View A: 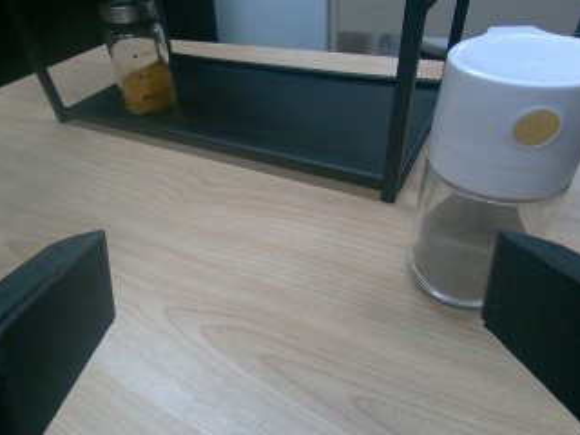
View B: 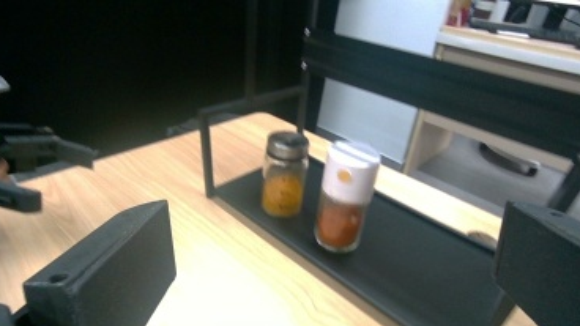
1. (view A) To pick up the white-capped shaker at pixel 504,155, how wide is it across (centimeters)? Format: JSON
{"result_cm": 5.3}
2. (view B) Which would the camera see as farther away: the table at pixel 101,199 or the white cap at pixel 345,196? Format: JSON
{"result": "table"}
